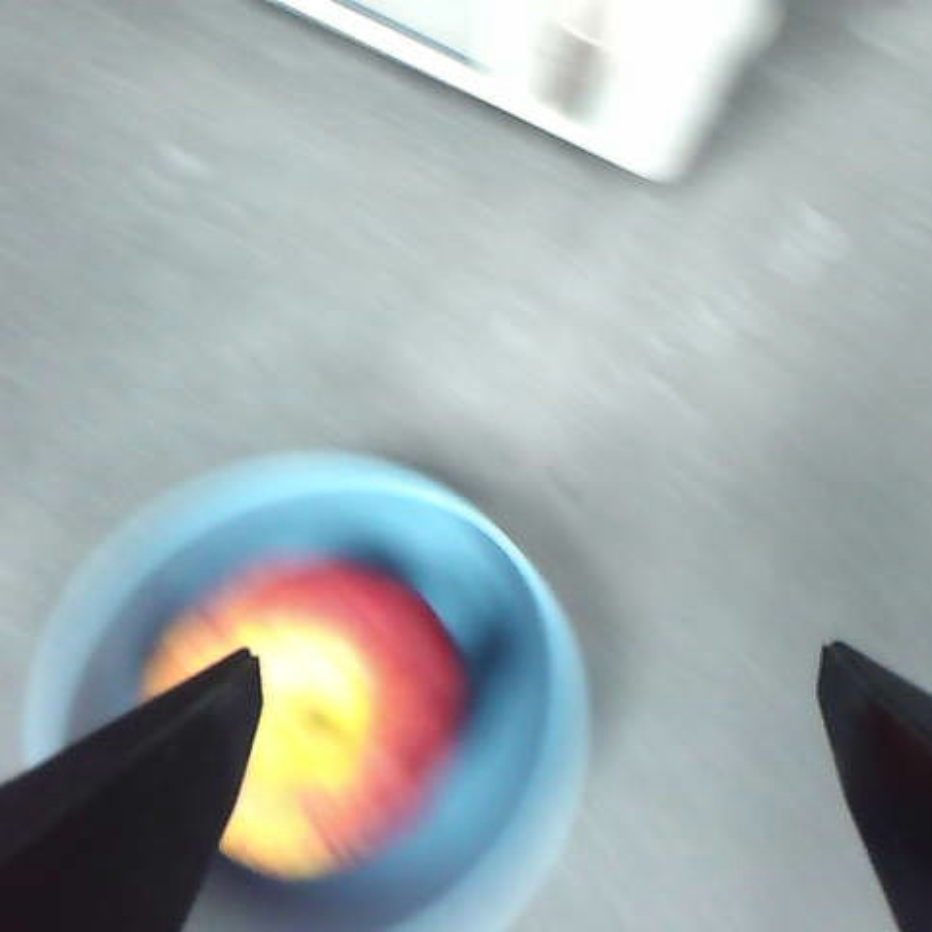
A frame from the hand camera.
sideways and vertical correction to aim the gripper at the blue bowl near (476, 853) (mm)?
16 millimetres left; 90 millimetres down

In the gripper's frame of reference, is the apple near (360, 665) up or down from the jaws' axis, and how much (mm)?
41 millimetres down

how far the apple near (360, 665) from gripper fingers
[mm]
85 millimetres

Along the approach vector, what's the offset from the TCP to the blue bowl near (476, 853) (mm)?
57 millimetres

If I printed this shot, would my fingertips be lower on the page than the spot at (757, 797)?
no

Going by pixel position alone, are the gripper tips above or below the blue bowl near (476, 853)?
above

